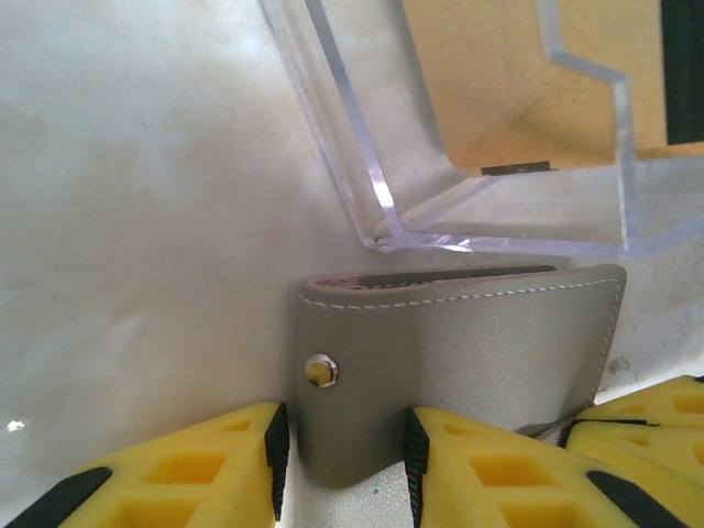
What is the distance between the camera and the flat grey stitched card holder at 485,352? About 9.3 centimetres.
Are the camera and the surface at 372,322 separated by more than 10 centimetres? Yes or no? No.
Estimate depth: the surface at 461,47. About 7.3 centimetres.
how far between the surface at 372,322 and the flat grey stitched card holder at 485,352 About 3.0 centimetres.
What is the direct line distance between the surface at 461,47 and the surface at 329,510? About 9.3 centimetres.
